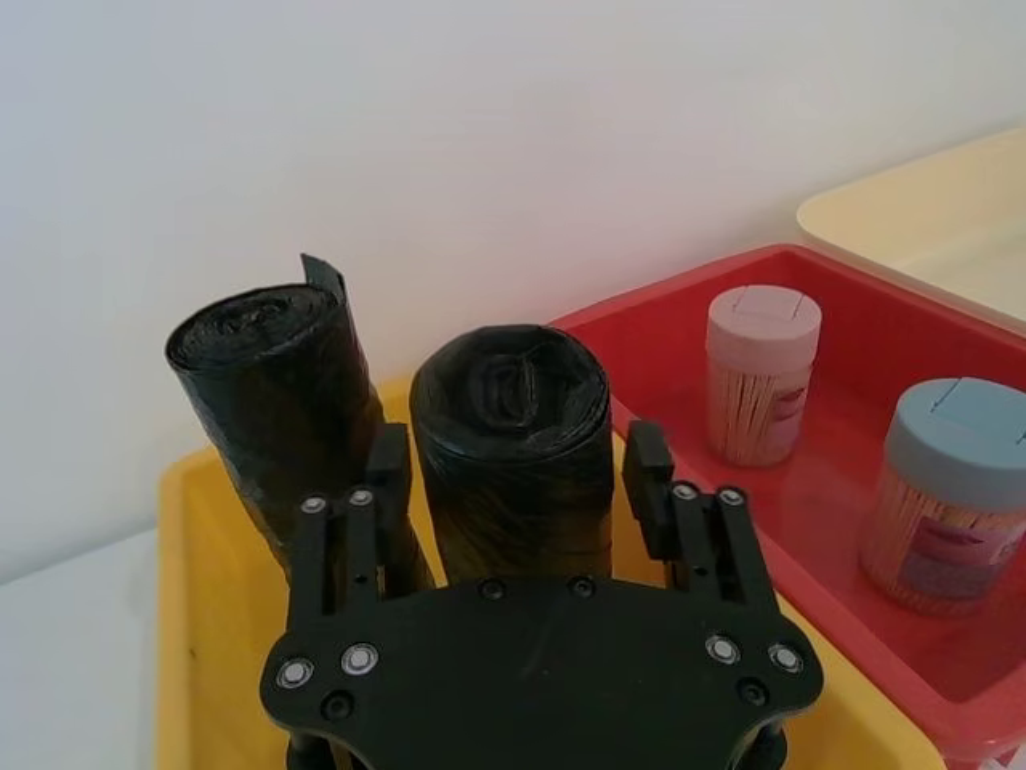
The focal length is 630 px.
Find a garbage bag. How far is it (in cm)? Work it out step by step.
Pixel: (513, 421)
Opposite edges: (418, 456), (611, 448)
Size in the image = sqrt((611 - 418)^2 + (456 - 448)^2) = 193 px
True size: about 4.5 cm
Depth = focal length * true size / size in the image = 630 * 4.5 / 193 = 14.7 cm
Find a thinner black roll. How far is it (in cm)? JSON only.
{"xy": [274, 377], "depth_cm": 15.2}
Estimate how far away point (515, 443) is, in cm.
14.0
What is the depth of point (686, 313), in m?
0.380
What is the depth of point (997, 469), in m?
0.197
